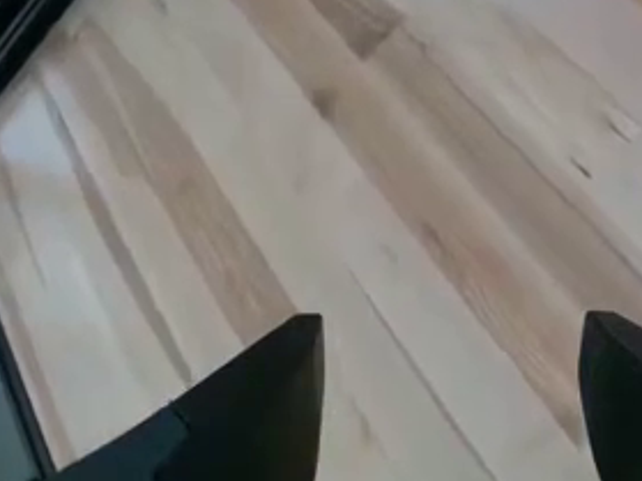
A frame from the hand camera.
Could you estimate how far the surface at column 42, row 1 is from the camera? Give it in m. ~0.693m.
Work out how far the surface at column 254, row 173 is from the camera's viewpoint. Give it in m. ~0.517m.
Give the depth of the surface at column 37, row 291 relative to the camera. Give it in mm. ~627mm.
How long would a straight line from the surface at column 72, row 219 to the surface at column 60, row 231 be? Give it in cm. ~1.5cm.
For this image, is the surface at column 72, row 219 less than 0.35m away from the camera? Nope.
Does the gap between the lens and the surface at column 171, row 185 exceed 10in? Yep.
